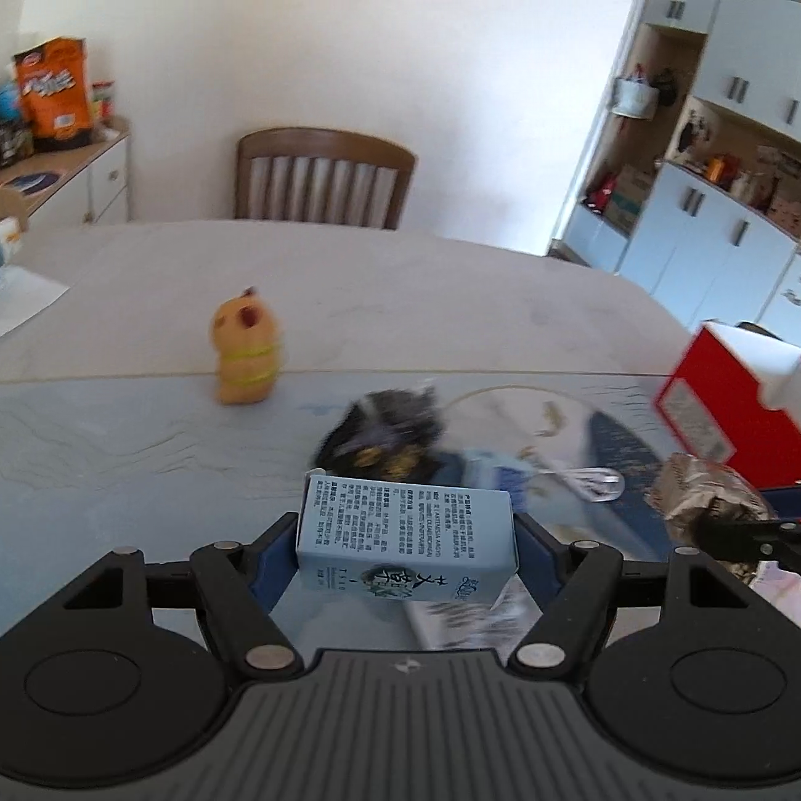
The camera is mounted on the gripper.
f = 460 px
1. Should a planner that only sees the left half of the picture be able to grasp the pouch?
no
2. If the pouch is the target, which direction of camera turn would worsen the aim, right or left?
left
